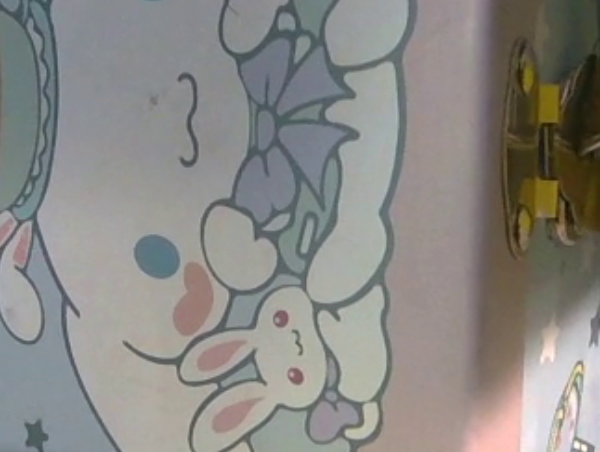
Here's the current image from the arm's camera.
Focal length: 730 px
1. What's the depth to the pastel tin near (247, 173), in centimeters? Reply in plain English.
Measured from the camera, the pastel tin near (247, 173) is 7.9 cm away.
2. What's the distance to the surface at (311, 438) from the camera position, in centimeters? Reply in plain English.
The range from the camera to the surface at (311, 438) is 7.9 cm.
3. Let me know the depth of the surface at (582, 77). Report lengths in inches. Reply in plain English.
The surface at (582, 77) has a depth from the camera of 3.4 in.
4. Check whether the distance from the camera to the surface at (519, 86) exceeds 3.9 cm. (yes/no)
yes
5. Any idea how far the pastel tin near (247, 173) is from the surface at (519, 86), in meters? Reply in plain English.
The Euclidean distance from the pastel tin near (247, 173) to the surface at (519, 86) measures 0.030 m.
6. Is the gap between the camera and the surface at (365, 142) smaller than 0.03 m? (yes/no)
no
